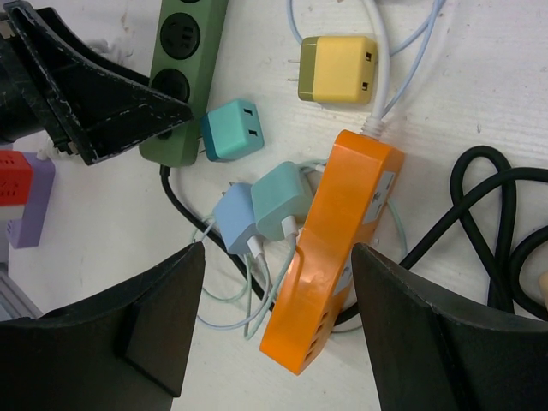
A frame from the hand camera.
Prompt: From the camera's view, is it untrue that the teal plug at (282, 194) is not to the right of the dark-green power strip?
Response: Yes.

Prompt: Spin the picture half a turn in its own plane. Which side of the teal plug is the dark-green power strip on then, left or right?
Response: Right.

